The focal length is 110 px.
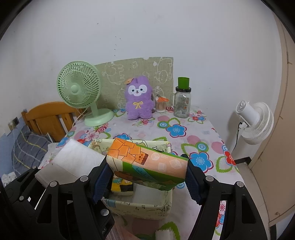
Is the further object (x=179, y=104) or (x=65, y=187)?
(x=179, y=104)

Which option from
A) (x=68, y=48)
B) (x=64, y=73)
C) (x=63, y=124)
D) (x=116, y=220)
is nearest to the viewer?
(x=116, y=220)

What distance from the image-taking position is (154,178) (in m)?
0.092

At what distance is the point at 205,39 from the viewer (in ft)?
1.386

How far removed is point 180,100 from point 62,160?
49.2 cm

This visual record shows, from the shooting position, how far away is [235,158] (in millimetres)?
936

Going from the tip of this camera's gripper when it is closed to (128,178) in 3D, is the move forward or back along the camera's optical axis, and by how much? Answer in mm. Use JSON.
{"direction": "back", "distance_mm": 24}

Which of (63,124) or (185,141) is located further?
(63,124)

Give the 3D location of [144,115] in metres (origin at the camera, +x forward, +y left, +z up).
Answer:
(0.540, 0.008, 0.052)

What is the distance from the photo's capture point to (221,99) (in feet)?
1.999

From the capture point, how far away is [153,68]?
55.2cm

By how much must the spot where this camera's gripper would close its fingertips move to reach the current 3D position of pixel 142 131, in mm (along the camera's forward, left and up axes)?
(341, 19, 16)

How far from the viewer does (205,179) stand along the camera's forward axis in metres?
0.073

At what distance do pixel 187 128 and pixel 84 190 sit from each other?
0.456 metres

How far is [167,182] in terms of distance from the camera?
9.4 centimetres

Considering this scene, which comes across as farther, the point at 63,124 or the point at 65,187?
the point at 63,124

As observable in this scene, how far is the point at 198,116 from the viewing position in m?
0.540

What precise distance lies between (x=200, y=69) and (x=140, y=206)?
0.666 m

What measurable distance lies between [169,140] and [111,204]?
313 millimetres

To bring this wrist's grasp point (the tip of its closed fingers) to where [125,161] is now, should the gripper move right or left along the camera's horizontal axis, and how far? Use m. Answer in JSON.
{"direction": "left", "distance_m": 0.020}

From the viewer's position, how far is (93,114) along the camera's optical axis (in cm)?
56.7

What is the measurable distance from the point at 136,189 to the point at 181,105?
399 mm

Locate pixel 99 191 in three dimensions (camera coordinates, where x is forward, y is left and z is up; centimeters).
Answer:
(7.3, 3.7, -5.1)

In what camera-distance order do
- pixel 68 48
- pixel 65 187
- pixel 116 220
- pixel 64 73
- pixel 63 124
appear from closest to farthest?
pixel 65 187 → pixel 116 220 → pixel 64 73 → pixel 68 48 → pixel 63 124

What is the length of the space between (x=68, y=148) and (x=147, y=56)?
0.566m

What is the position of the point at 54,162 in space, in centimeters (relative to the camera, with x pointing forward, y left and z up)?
(9.7, 11.1, -4.3)

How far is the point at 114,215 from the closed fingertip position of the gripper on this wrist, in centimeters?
19.6
